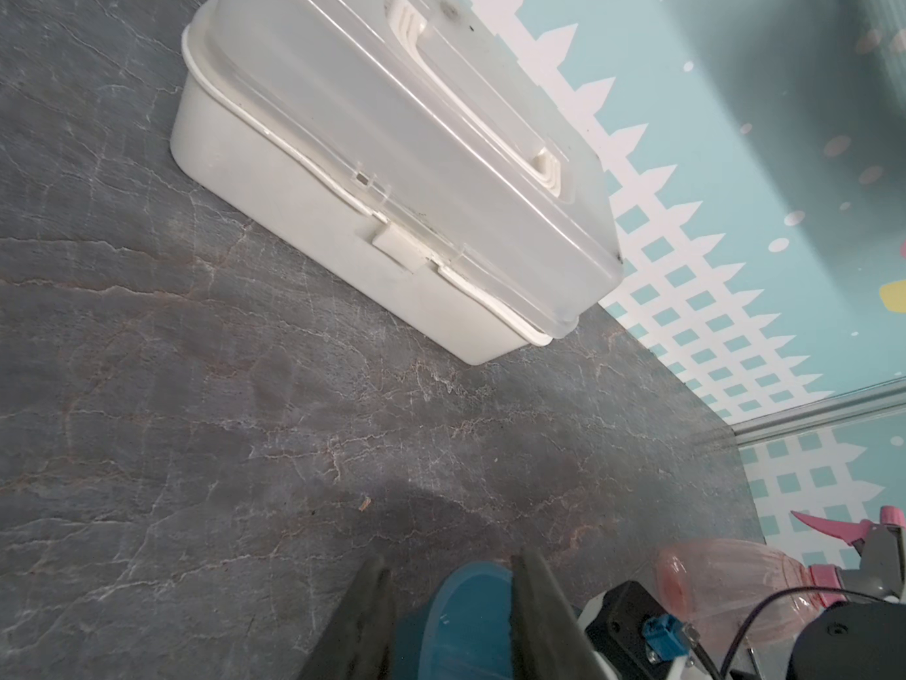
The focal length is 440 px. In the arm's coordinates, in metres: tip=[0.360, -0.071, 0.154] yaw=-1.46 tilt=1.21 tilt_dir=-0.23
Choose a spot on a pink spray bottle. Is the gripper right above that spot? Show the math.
Pink spray bottle: at (716, 576)
Spot straight below the gripper: (219, 621)
Gap right in the picture ≈ 0.408 m
Gap up in the picture ≈ 0.047 m
Picture right, in the arm's axes = (cos(yaw), sin(yaw)) = (cos(-1.46), sin(-1.46)) = (0.111, -0.994)
Picture up, in the arm's axes = (-sin(yaw), cos(yaw)) = (0.994, 0.111)
Move = gap right × picture right + gap up × picture up = 0.408 × (0.111, -0.994) + 0.047 × (0.994, 0.111) = (0.092, -0.400) m
Goal = tip + move = (0.360, -0.071) + (0.092, -0.400) = (0.452, -0.471) m
Length of the move = √(0.092² + (-0.400)²) = 0.410 m
Lined up (within 0.02 m)? 0.410 ≥ 0.02, so no
